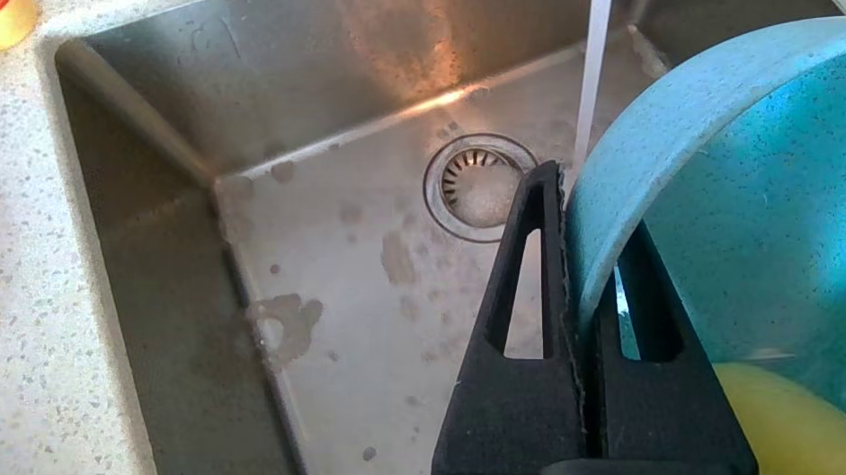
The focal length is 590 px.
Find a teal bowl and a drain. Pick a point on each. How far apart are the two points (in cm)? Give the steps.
Teal bowl: pixel (844, 160), depth ≈ 14.2 cm
Drain: pixel (476, 167), depth ≈ 57.7 cm
Gap in the image plane ≈ 11.7 cm
Depth gap = 57.7 − 14.2 = 43.5 cm
Total distance = √(gap in the image plane² + depth gap²) = √(11.7² + 43.5²) = 45.0 cm
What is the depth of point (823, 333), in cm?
15.5
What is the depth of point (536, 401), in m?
0.08
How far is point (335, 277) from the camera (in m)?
0.52
